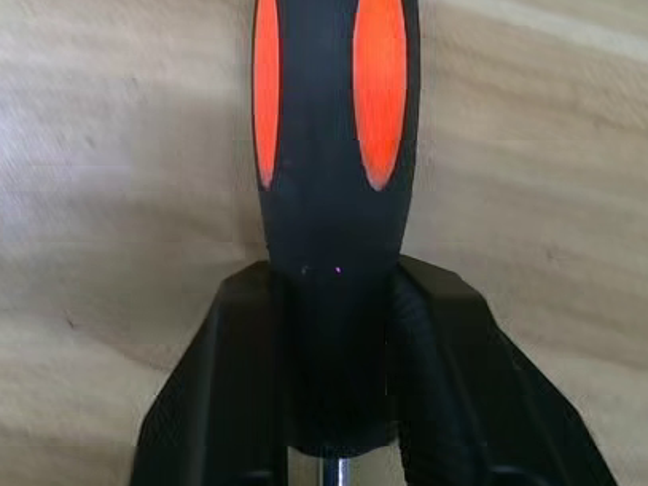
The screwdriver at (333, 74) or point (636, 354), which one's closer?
Looks like the screwdriver at (333, 74).
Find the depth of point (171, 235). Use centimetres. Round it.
The camera is 10 centimetres from point (171, 235).
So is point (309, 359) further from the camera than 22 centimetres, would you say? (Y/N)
N
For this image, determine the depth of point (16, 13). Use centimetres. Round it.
About 10 centimetres.
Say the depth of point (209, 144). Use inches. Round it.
That's 4 inches.
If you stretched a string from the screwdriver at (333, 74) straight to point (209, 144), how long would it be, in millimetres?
Around 30 millimetres, point to point.
